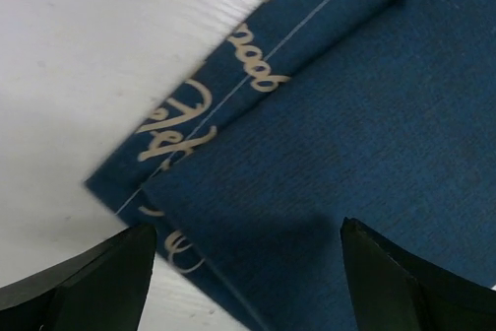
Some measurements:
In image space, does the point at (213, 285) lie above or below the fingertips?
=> Below.
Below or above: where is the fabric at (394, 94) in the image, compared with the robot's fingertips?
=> Above.
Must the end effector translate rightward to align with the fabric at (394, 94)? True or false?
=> True.
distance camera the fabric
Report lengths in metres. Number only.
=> 0.178
